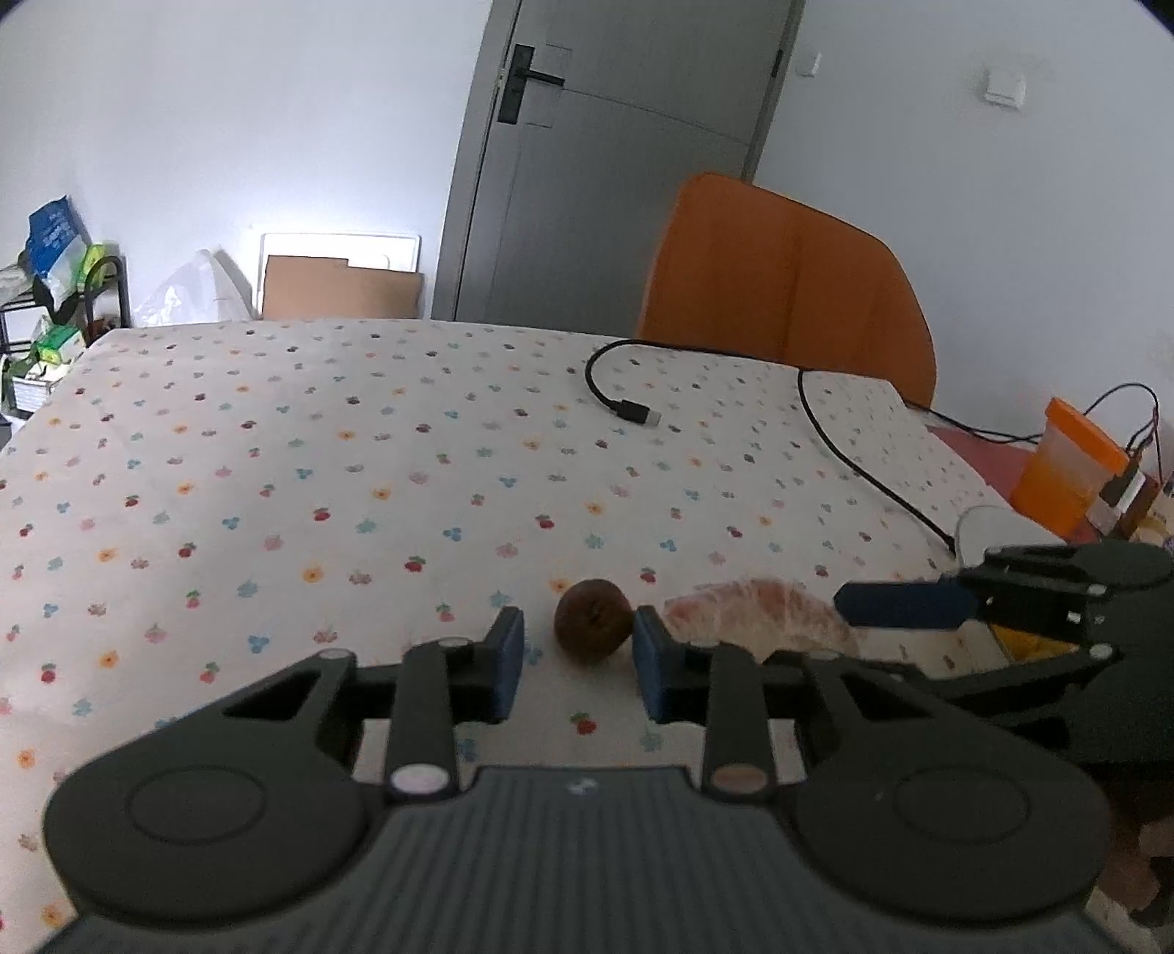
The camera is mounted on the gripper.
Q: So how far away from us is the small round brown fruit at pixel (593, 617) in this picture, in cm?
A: 16.5 cm
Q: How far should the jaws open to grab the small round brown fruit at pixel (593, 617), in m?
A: 0.025 m
